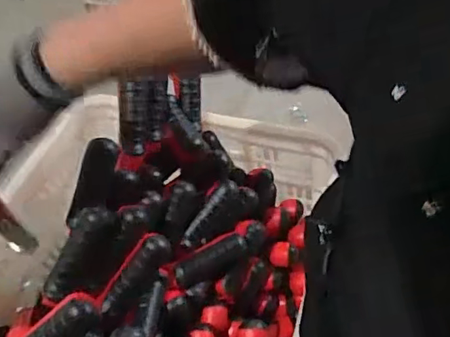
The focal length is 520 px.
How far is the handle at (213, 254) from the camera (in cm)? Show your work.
Edge pixels: (174, 281), (266, 231)
Actual size ≈ 13.7 cm
Size in pixels = sqrt((266 - 174)^2 + (281 - 231)^2) = 105 px
Depth = focal length * actual size / size in pixels = 520 * 13.7 / 105 = 67.8 cm
